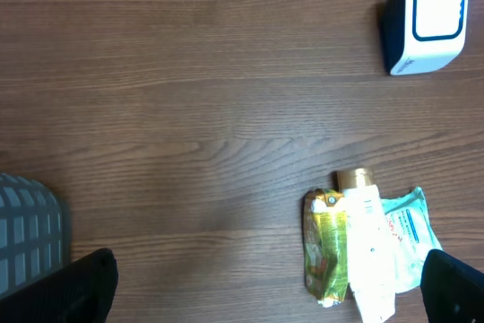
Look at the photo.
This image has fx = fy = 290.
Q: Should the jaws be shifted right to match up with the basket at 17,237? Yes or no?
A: no
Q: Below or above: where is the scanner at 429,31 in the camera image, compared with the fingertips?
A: above
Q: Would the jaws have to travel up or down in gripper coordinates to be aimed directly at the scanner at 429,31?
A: up
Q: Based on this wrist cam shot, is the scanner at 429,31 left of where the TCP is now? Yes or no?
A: no
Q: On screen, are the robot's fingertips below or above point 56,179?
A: below
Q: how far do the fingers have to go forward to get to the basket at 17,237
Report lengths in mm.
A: 132 millimeters
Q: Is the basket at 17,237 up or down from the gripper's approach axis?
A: down
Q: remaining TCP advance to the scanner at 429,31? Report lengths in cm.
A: 34.9 centimeters
